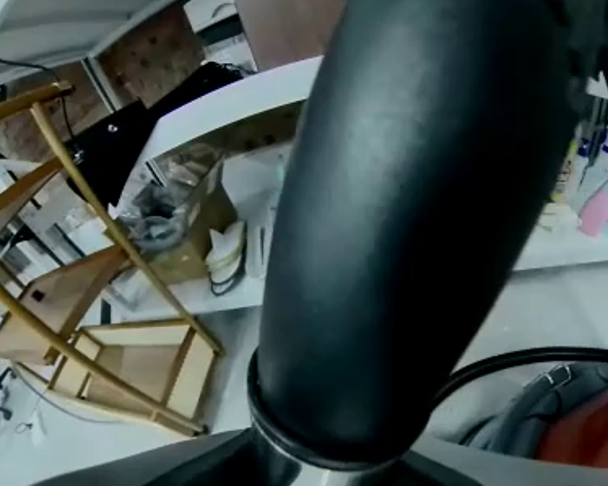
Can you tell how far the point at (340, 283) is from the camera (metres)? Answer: The point at (340, 283) sits about 0.044 m away.
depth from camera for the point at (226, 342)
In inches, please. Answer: It's about 28.7 in away.
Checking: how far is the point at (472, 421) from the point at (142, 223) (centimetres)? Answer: The distance is about 97.2 cm.
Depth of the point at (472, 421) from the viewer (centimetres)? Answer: 38.9 cm, roughly.
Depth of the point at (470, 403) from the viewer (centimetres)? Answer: It's about 42.0 cm away.
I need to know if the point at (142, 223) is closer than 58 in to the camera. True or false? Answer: true
